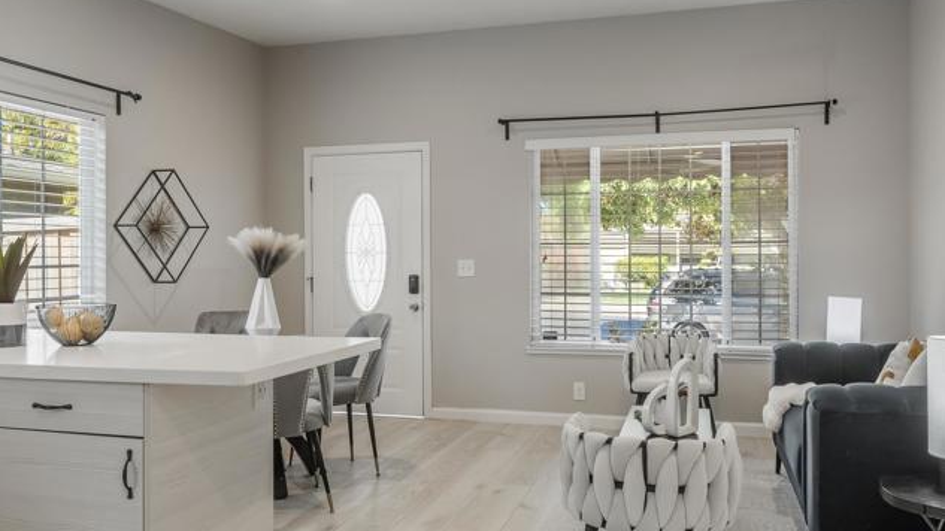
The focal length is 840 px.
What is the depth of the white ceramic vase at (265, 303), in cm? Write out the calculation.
Edge pixels: (263, 277), (263, 335)
Physical size ≈ 23.2 cm
Apparent size = 335 - 277 = 58 px
Depth = focal length × physical size / apparent size = 840 × 23.2 / 58 = 336.0 cm
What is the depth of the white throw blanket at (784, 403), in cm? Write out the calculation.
Edge pixels: (813, 382), (766, 431)
Physical size ≈ 31.0 cm
Apparent size = √((813 - 766)² + (431 - 382)²) = 68 px
Depth = focal length × physical size / apparent size = 840 × 31.0 / 68 = 382.9 cm
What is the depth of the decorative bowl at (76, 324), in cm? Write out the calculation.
Edge pixels: (36, 311), (115, 314)
Physical size ≈ 26.1 cm
Apparent size = √((115 - 36)² + (314 - 311)²) = 79 px
Depth = focal length × physical size / apparent size = 840 × 26.1 / 79 = 277.5 cm
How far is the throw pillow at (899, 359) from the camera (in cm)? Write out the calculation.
Edge pixels: (876, 380), (924, 380)
Physical size ≈ 23.1 cm
Apparent size = 924 - 876 = 48 px
Depth = focal length × physical size / apparent size = 840 × 23.1 / 48 = 404.2 cm
